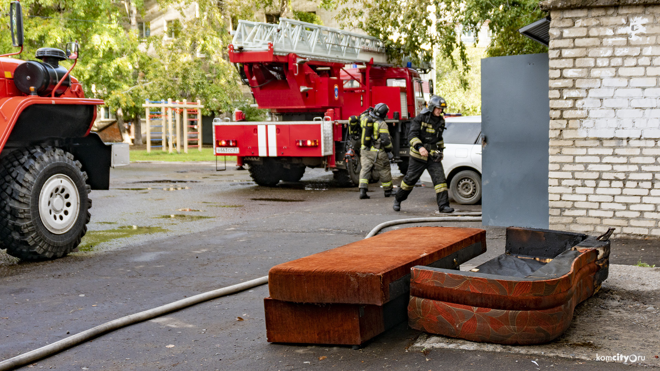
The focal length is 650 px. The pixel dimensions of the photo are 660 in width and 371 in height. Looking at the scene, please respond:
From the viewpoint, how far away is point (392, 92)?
583 inches

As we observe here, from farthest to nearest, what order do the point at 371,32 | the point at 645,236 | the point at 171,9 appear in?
the point at 171,9 → the point at 371,32 → the point at 645,236

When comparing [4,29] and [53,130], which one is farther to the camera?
[4,29]

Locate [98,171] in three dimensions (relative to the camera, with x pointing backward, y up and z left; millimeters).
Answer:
(-7637, 159, 2709)

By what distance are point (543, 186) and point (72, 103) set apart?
5275 millimetres

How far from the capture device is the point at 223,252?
6.91 metres

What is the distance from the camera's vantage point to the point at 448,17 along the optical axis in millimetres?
17016

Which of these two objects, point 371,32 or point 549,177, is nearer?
point 549,177

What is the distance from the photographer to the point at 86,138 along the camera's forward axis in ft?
24.5

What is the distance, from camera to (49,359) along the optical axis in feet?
12.3

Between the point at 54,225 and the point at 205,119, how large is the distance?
1130 inches

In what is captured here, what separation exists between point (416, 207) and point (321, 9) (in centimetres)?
2519

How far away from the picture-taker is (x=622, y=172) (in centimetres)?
656

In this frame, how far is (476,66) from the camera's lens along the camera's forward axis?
44.0 meters

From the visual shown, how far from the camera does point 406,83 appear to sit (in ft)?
50.4

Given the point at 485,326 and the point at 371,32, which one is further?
the point at 371,32

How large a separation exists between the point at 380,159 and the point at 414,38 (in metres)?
5.74

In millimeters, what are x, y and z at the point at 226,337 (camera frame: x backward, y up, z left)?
(-4098, -954, 652)

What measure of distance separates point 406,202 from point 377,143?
1384 mm

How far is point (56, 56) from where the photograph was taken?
22.8 feet

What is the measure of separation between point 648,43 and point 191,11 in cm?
2816

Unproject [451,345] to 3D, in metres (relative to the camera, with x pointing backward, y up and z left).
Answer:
(-3.62, -0.89, -0.68)

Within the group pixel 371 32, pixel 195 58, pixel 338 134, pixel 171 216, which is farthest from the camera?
pixel 195 58
